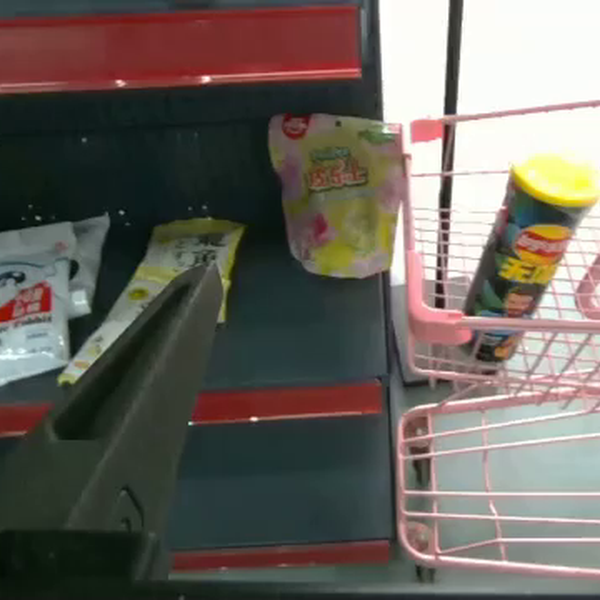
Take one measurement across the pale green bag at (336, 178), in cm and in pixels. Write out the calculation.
True size ~ 20.0 cm
Opposite edges: (336, 115), (336, 275)
Size in pixels = 275 - 115 = 160 px
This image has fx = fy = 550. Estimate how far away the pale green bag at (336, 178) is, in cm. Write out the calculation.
Distance = focal length * true size / size in pixels = 550 * 20.0 / 160 = 68.8 cm
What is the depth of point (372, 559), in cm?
92.4
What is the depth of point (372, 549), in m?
0.901
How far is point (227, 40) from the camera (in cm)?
31.8
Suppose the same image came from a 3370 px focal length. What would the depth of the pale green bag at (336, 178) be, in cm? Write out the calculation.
Distance = focal length * true size / size in pixels = 3370 * 20.0 / 160 = 421.2 cm
